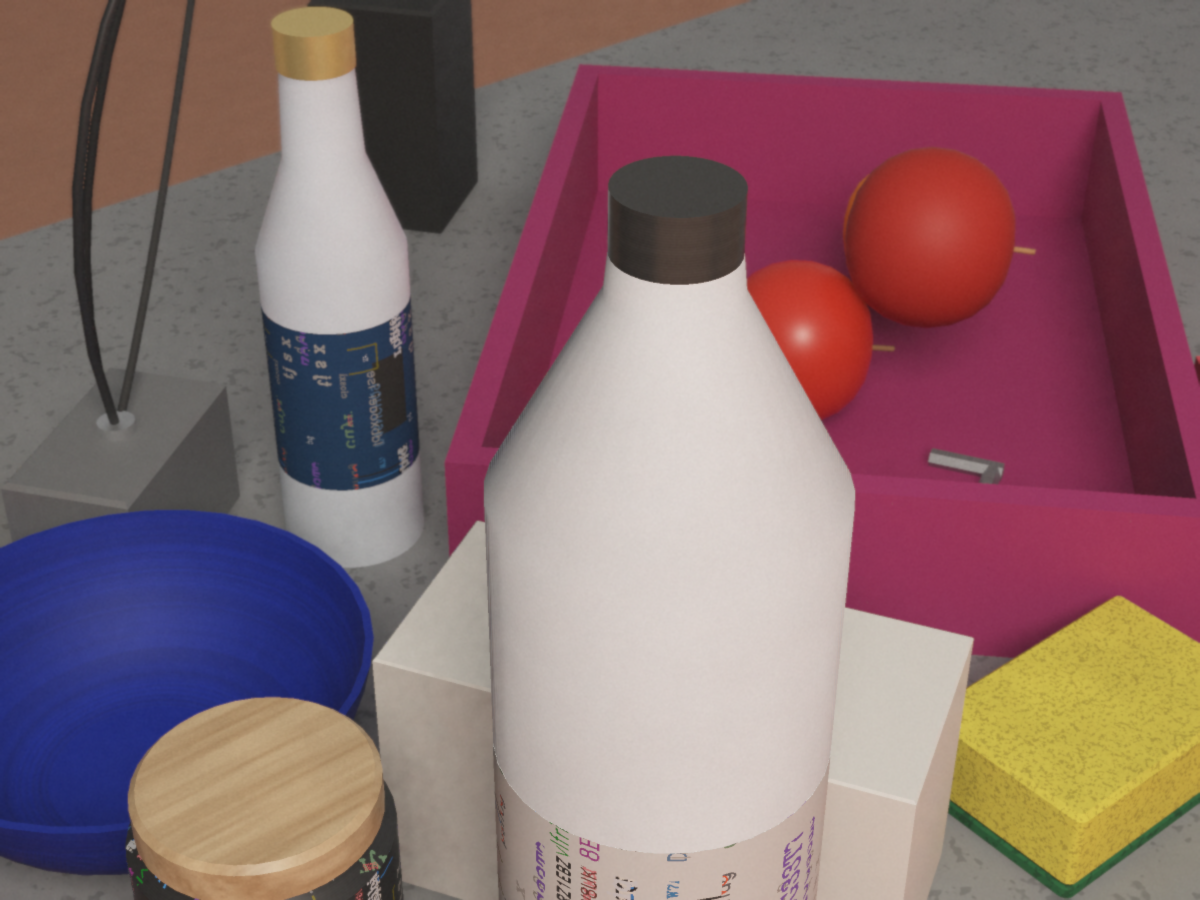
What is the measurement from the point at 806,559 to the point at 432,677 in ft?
0.667

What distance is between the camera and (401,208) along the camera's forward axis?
104.6cm

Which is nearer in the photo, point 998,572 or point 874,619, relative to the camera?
point 874,619

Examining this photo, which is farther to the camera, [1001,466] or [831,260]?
[831,260]

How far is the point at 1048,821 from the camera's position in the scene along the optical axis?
0.636 meters

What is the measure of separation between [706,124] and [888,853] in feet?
1.918

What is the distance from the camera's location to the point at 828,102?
1.042 metres

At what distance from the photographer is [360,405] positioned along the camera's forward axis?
755 mm

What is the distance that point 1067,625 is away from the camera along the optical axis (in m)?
0.709

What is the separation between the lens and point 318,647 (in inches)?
27.88

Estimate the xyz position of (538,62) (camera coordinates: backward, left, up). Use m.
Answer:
(-3.562, 0.116, 0.734)

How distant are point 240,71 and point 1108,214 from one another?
2.781 m

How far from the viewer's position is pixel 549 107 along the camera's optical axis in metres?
1.194

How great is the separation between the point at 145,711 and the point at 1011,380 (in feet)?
1.464

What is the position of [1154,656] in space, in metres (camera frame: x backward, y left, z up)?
(-0.692, -0.204, -0.076)

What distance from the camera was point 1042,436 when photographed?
0.879 meters

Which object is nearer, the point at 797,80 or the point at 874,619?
the point at 874,619
